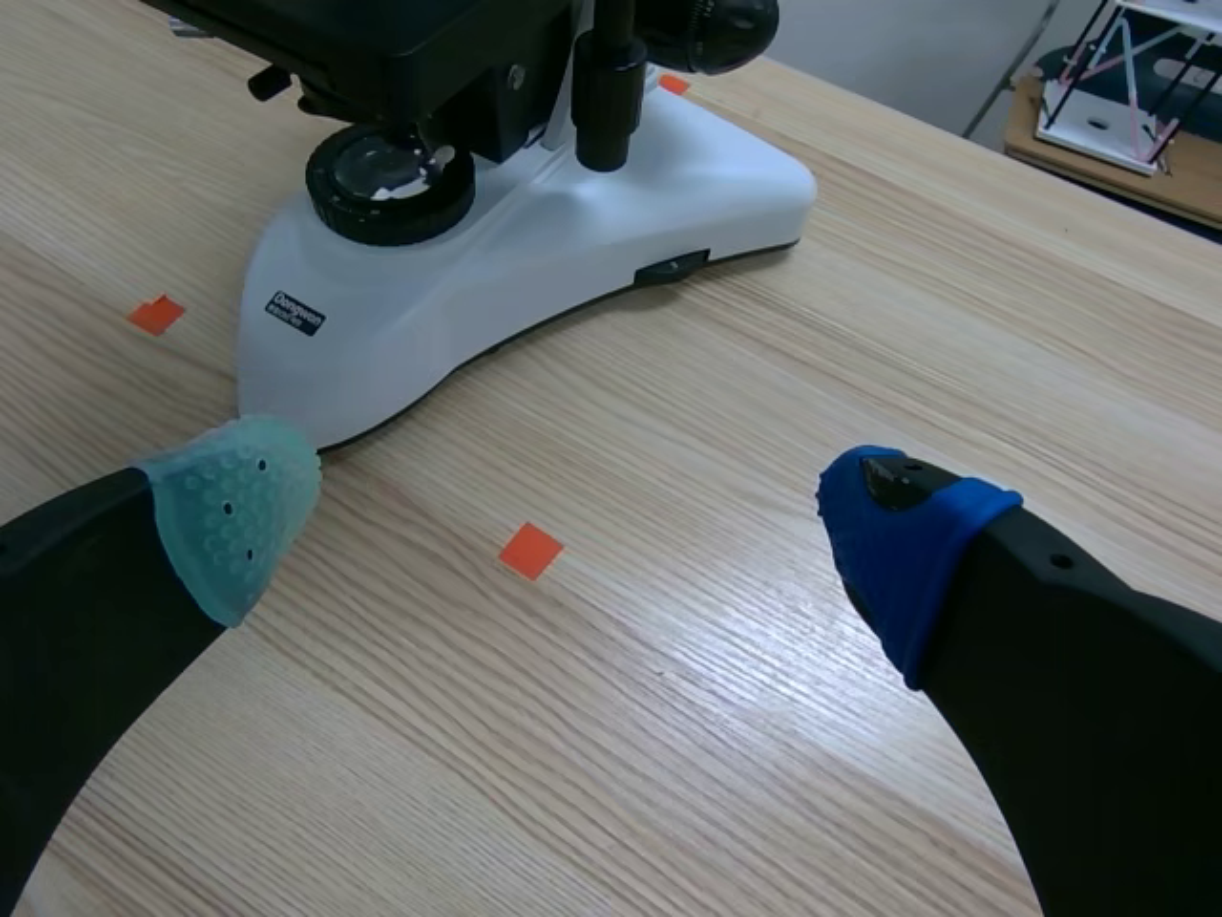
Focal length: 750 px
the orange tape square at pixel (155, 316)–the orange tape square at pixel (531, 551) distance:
8.5 inches.
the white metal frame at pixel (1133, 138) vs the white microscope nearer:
The white microscope.
